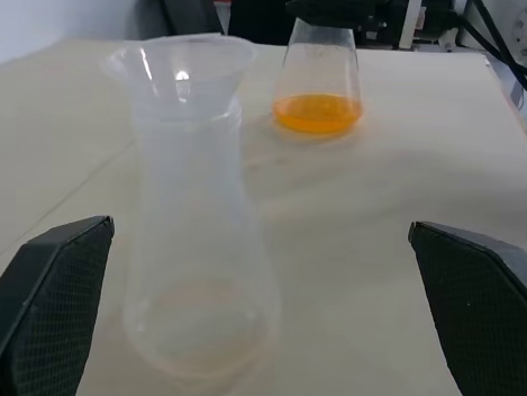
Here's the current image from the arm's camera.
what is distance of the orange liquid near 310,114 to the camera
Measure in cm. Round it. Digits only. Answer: 42
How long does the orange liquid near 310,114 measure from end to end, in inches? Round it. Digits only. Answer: 3
